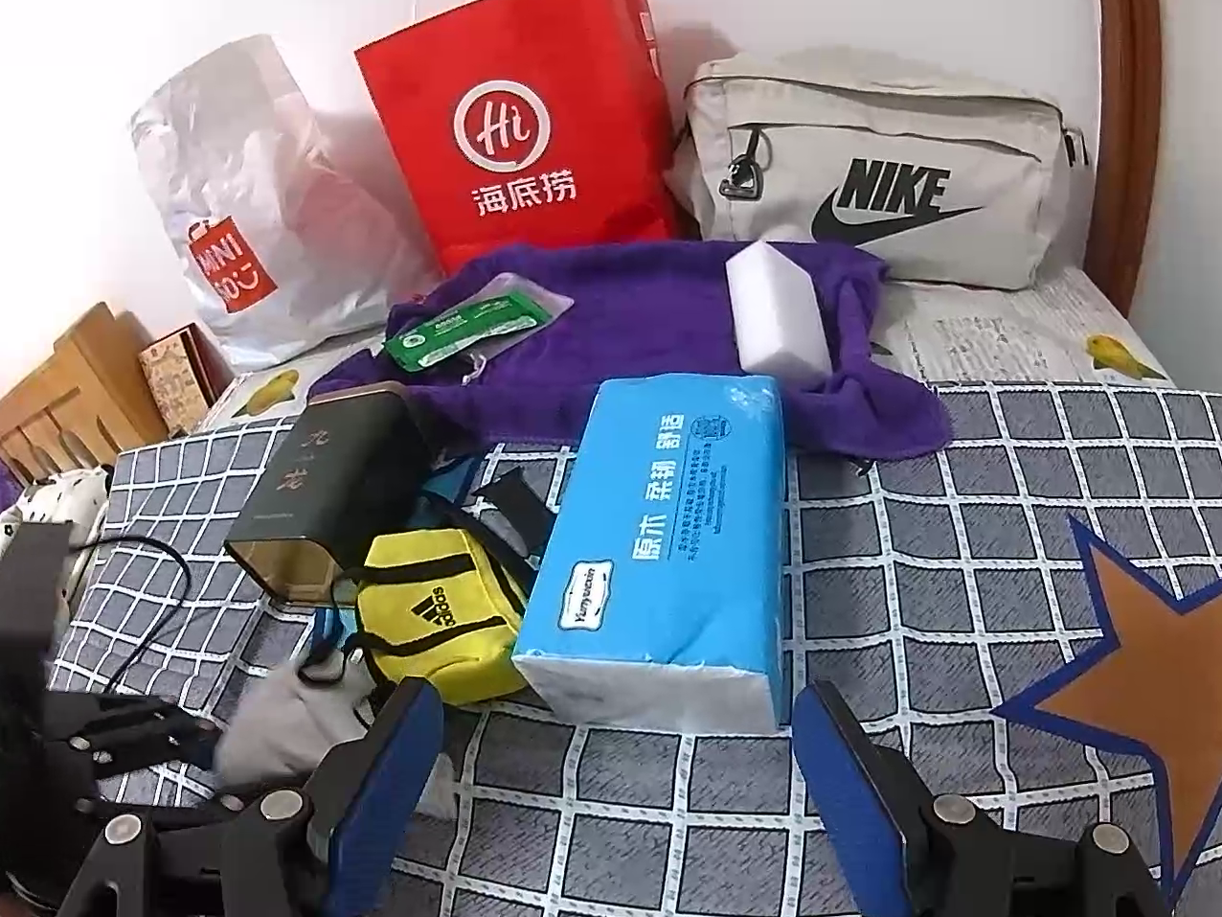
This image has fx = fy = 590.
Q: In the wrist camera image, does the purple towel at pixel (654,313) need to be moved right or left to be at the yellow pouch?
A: left
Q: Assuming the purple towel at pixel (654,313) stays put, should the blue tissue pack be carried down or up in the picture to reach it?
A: up
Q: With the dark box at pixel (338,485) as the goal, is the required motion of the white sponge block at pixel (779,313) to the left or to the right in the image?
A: left
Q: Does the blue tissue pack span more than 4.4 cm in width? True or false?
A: true
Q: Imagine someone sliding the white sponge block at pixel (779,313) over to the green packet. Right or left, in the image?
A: left
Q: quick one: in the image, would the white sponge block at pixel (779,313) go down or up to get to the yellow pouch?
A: down
